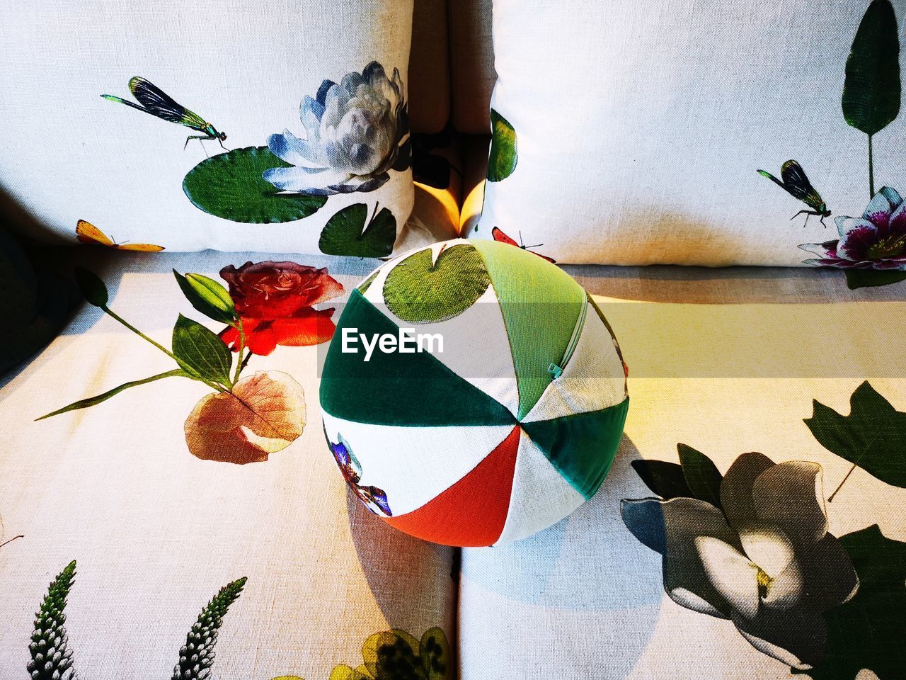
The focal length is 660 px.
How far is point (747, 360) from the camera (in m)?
0.801
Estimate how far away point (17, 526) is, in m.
0.689
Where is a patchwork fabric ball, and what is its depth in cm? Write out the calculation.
Pixel: (473, 394)
Opposite edges: (362, 283), (582, 501)
Apparent size = sqrt((582 - 362)^2 + (501 - 283)^2) = 310 px
Actual size ≈ 27.0 cm
Depth = focal length * actual size / apparent size = 660 * 27.0 / 310 = 57.5 cm
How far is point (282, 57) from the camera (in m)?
0.722
